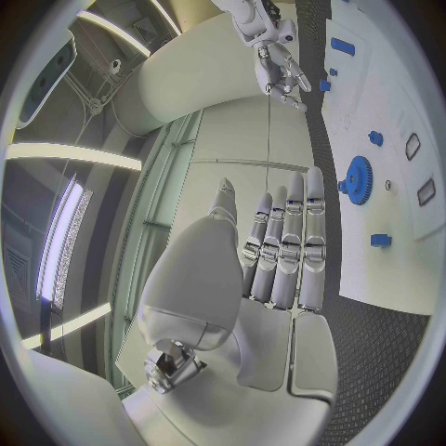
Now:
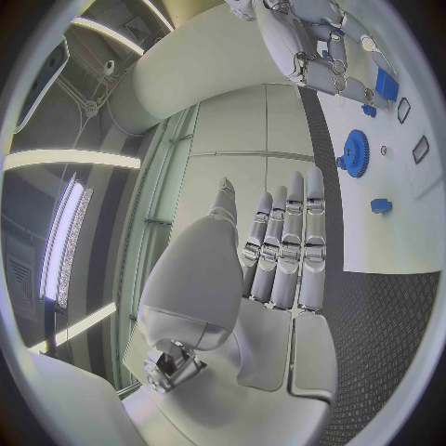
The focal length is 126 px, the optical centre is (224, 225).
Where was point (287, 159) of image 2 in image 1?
[288, 171]
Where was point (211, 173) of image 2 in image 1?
[212, 180]
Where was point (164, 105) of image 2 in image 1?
[168, 109]
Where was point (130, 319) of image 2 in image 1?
[125, 320]
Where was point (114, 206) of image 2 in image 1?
[114, 206]
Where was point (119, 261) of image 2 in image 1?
[116, 261]
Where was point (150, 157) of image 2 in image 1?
[151, 159]
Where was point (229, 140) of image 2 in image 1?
[230, 149]
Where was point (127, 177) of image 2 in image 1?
[128, 178]
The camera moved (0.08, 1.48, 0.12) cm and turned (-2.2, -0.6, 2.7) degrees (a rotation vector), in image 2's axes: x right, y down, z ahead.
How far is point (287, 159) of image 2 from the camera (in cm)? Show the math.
In image 1: (288, 171)
Lens distortion: too large to triangulate
Depth by eye ≈ 89.3 cm
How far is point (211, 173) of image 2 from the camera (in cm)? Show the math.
In image 1: (212, 180)
Lens distortion: too large to triangulate
Depth by eye ≈ 110.6 cm
